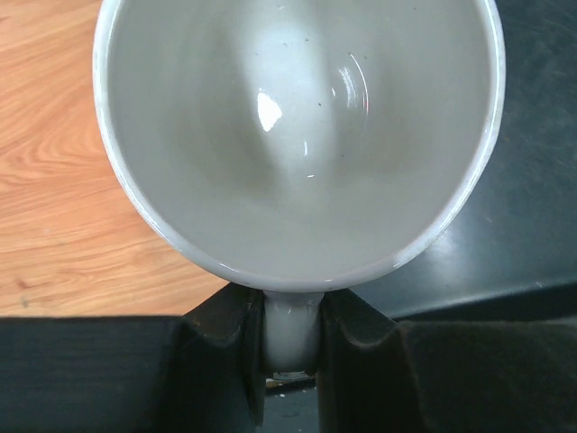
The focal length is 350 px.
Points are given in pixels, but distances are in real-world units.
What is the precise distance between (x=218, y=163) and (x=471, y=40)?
8.1 cm

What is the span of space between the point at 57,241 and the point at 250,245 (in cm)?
21.1

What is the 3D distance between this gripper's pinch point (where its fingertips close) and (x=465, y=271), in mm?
135

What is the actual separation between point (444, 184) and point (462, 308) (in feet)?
0.564

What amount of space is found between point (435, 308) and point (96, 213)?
0.234 metres

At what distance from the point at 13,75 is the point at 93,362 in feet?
0.878

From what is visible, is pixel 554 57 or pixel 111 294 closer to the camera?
pixel 554 57

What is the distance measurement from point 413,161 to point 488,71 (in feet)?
0.098

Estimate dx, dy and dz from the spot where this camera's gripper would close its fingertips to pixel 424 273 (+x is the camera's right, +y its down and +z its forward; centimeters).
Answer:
(8.5, 1.6, 7.8)

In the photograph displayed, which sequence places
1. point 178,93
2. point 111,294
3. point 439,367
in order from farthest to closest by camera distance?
point 111,294 > point 178,93 > point 439,367

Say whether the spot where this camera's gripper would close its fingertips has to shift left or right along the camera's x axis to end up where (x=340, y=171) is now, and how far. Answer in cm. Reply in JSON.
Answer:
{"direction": "right", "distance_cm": 1.9}

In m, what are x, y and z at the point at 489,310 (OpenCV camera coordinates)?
(0.126, 0.059, 0.224)

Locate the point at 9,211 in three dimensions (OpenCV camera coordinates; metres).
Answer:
(-0.195, -0.006, 0.238)

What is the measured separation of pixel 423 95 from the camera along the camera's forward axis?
10.1 cm

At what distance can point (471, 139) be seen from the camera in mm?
83

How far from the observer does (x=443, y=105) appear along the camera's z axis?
9.3 cm

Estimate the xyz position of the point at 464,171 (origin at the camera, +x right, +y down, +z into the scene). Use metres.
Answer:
(0.040, -0.011, 0.082)

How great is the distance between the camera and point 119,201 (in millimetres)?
232

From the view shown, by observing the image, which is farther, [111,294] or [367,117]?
[111,294]

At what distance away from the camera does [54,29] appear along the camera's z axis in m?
0.213

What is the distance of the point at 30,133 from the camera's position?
227mm

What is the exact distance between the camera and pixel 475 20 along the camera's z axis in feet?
0.262

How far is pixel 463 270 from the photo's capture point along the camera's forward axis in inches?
8.86

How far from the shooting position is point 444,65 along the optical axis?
0.300 feet

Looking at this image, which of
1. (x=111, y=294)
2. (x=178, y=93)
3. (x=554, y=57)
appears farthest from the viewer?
(x=111, y=294)

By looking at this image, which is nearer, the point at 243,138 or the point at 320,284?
the point at 320,284

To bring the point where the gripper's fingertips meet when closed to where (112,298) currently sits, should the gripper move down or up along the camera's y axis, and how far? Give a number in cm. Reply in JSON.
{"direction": "down", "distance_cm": 3.7}
